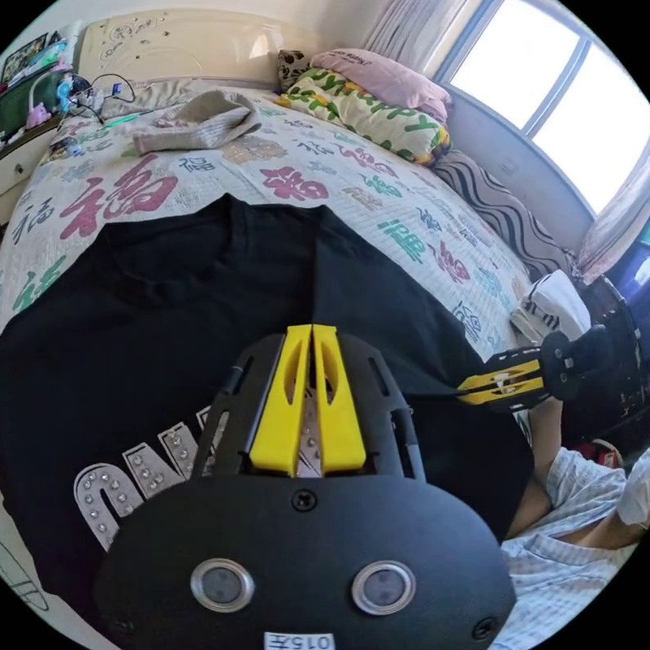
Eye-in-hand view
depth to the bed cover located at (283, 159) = 477mm
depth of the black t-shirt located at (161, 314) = 201mm
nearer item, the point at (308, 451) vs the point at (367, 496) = the point at (367, 496)
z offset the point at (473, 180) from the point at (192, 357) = 811mm
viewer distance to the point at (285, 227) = 343mm
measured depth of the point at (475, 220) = 900mm
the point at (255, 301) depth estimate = 252mm
